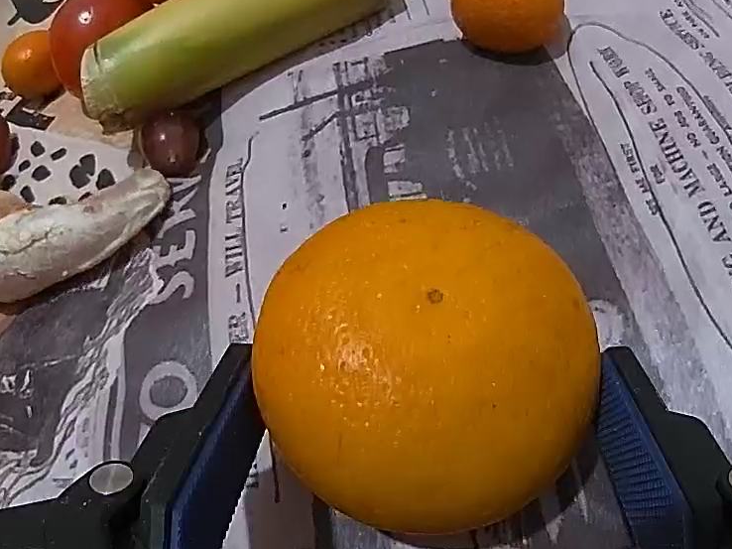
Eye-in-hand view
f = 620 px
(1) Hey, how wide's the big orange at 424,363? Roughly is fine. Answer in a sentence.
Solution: The width of the big orange at 424,363 is 0.06 m.
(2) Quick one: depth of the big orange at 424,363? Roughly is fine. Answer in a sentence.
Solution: Relative to the camera, the big orange at 424,363 sits at a depth of 0.09 m.
